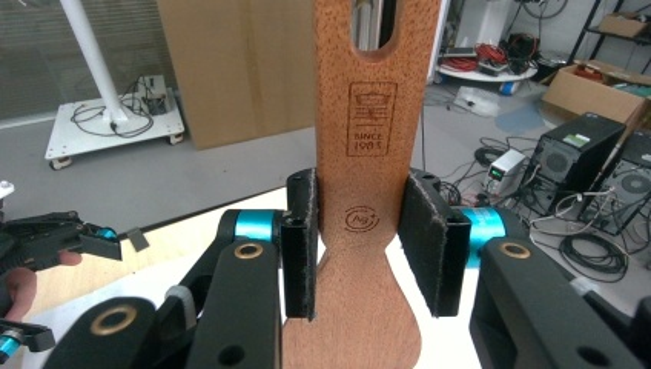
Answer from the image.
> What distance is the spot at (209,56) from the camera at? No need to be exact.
I'd estimate 64 in.
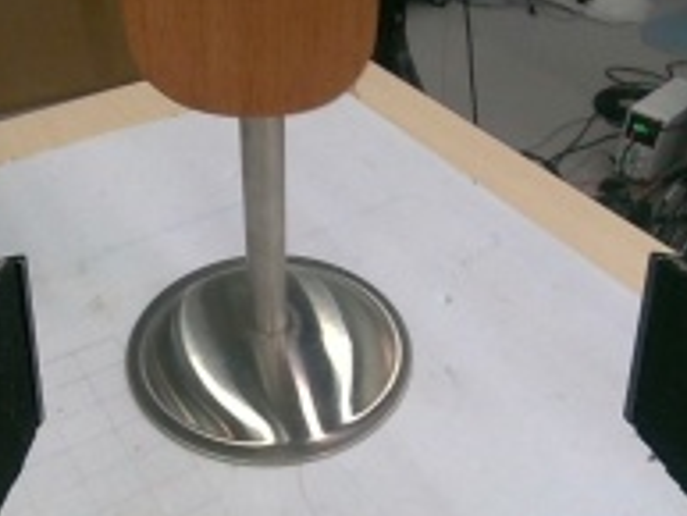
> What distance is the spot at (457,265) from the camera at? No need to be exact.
I'd estimate 18 in.
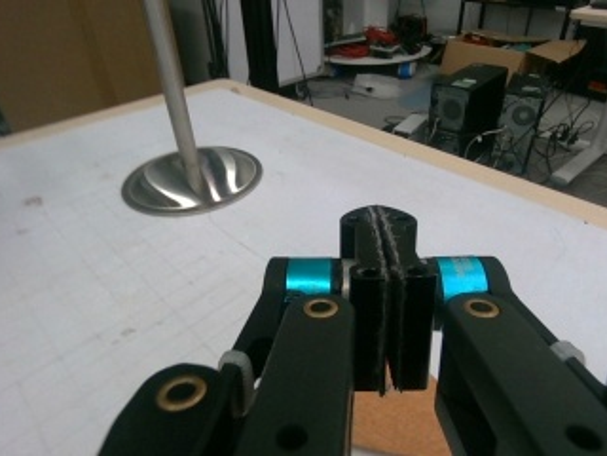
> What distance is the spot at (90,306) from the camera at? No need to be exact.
I'd estimate 12 in.
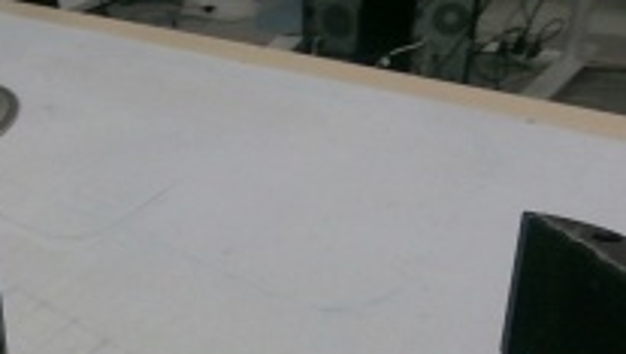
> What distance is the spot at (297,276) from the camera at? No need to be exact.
I'd estimate 11 in.
